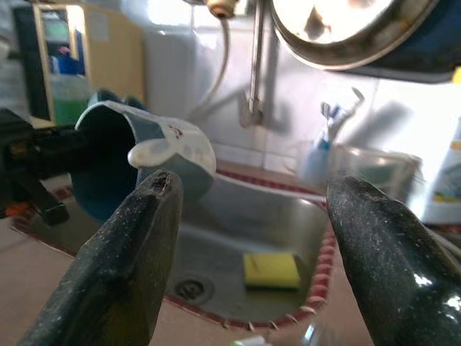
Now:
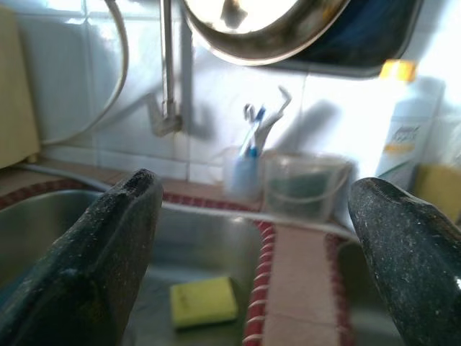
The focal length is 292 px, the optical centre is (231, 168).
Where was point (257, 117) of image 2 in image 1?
[331, 114]
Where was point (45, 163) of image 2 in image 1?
hidden
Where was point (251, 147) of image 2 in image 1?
[324, 141]
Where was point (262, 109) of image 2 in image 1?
[336, 108]
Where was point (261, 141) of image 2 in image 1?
[333, 136]
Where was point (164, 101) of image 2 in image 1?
[250, 99]
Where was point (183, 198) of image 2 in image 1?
[260, 181]
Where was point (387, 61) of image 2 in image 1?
[458, 68]
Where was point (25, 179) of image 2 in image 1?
hidden
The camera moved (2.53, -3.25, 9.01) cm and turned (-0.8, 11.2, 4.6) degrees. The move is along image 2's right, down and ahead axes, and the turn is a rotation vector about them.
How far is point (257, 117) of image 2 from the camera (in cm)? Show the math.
Same point in image 1: (331, 114)
Lens distortion: small
Corrected for the turn = (331, 114) rotated by (0.8, -11.2, -4.6) degrees = (266, 107)
Disparity in y = 107 - 117 = -10 px
Pixels from centre = 107 - 168 = -61 px
Depth = (focal length · move down - pixels from centre · move ahead) / disparity = (292 · (-3.25) - (-61) · 9.01) / (-10) = (-949 - (-549.61)) / (-10) = -399.39 / (-10) = 39.9 cm
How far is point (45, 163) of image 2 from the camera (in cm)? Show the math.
Same point in image 1: hidden, so can't triangulate
Estimated depth ≈ 57.0 cm
